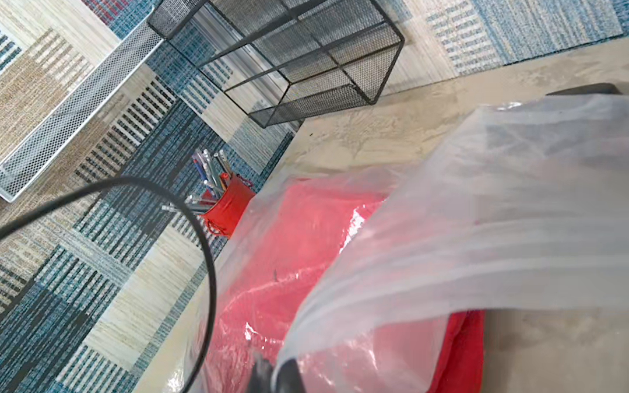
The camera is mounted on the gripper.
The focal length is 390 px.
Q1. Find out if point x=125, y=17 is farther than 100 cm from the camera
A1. no

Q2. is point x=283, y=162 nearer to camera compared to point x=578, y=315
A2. no

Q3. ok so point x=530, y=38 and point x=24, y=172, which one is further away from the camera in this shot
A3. point x=24, y=172

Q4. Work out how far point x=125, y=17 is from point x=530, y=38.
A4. approximately 71.4 cm

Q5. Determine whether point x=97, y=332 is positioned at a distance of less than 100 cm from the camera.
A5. yes

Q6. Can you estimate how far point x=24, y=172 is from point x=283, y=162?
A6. approximately 49.2 cm

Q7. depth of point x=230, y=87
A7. approximately 87.9 cm

